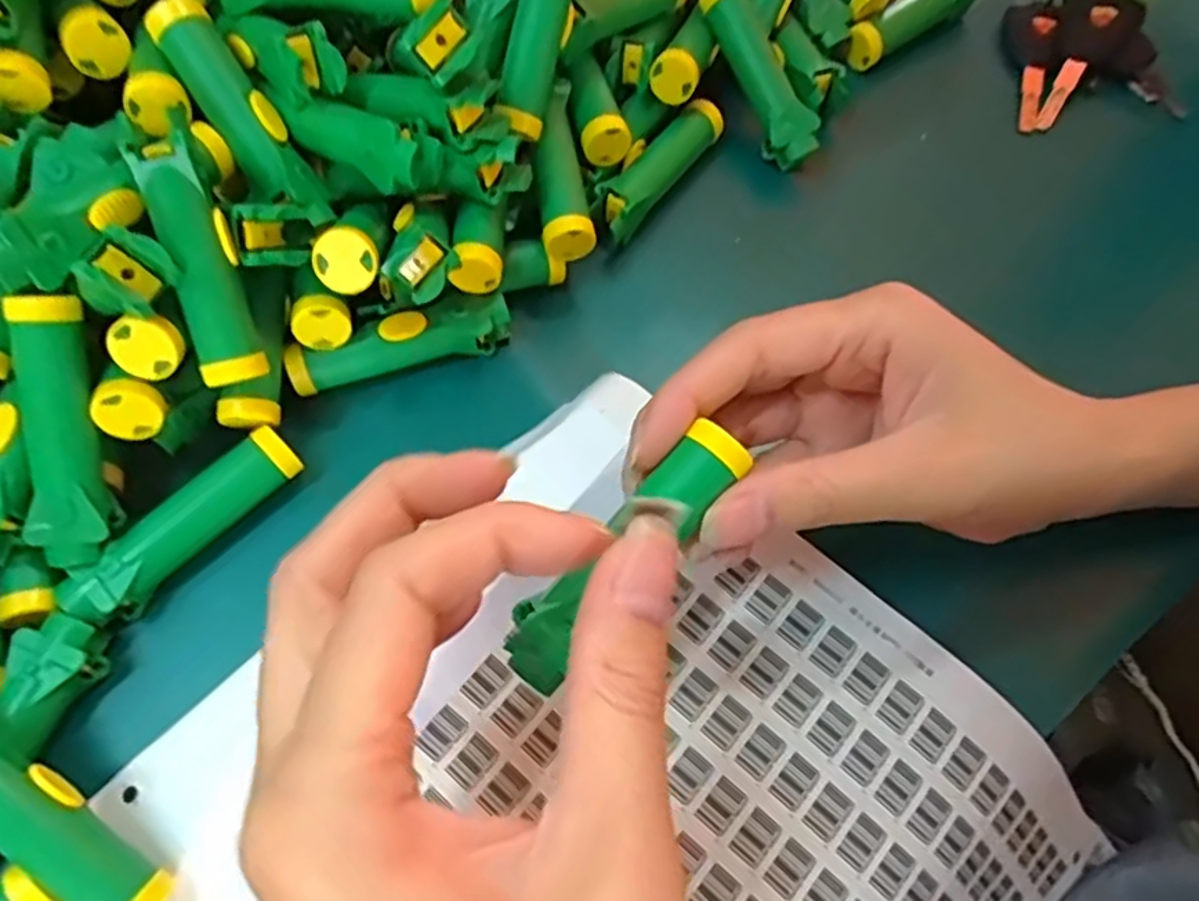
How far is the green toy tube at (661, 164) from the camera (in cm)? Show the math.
Edges: (712, 102), (606, 224)
True span ≈ 6.8 cm
Span in the image = √((712 - 606)² + (224 - 102)²) = 162 px
Focal length ≈ 780 px
Distance = focal length · true span / span in the image = 780 · 6.8 / 162 = 32.7 cm
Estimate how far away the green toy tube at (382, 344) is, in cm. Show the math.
Edges: (284, 368), (509, 314)
True span ≈ 8.5 cm
Span in the image = √((509 - 284)² + (368 - 314)²) = 231 px
Distance = focal length · true span / span in the image = 780 · 8.5 / 231 = 28.7 cm
